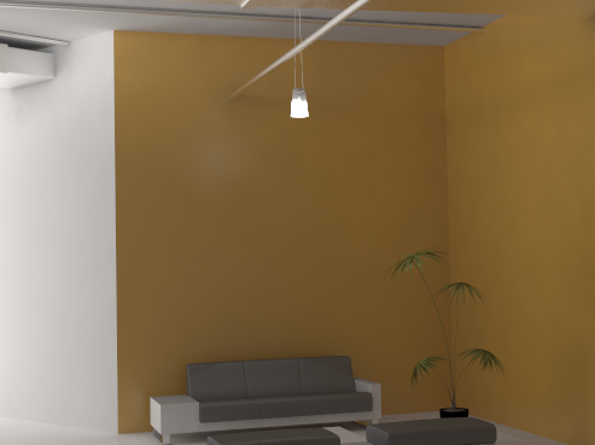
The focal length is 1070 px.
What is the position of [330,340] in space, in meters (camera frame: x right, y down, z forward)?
(0.39, 1.40, 12.65)

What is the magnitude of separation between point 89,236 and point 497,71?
498 centimetres

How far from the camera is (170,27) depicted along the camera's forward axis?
39.4 ft

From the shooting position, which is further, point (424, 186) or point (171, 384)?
point (424, 186)

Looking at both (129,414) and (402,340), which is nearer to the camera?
(129,414)

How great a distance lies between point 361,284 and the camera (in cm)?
1279

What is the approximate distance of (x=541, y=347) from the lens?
1091 cm

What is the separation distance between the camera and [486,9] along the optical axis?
9.44m

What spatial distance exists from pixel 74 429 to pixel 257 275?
2.71m

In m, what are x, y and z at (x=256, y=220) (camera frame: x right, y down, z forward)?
(-0.47, -0.03, 12.48)

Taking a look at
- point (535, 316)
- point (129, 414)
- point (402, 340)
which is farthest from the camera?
point (402, 340)

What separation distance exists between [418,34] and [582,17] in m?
2.79

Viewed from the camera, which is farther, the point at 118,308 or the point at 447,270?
the point at 447,270

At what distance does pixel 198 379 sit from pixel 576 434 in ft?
13.4

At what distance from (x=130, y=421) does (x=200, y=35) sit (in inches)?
175

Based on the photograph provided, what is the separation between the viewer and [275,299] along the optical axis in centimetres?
1250

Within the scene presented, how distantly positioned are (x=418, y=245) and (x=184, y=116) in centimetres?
322

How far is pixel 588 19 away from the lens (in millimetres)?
9960

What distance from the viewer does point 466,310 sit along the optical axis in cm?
1266

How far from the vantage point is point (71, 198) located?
12633 millimetres

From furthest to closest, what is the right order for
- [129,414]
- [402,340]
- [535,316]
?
1. [402,340]
2. [129,414]
3. [535,316]

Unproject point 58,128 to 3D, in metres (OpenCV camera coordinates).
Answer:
(-2.83, -1.12, 12.85)

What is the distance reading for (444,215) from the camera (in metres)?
13.1
